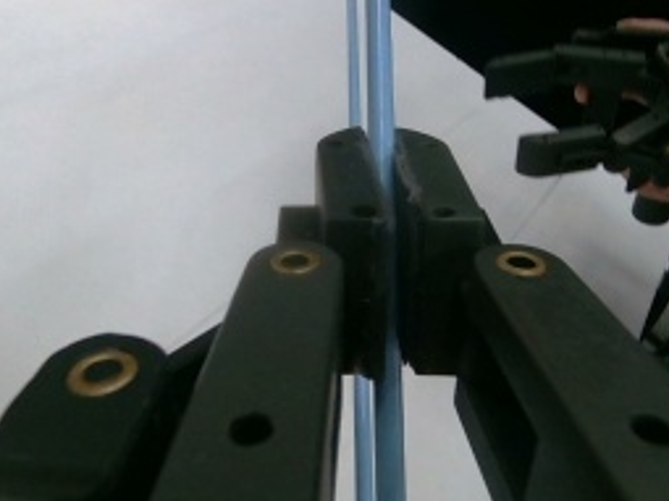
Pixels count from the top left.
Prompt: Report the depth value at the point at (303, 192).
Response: 36.3 cm

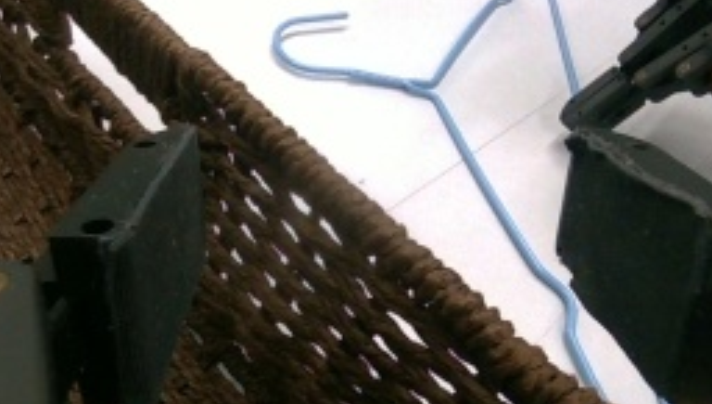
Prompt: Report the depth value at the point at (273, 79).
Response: 34.5 cm

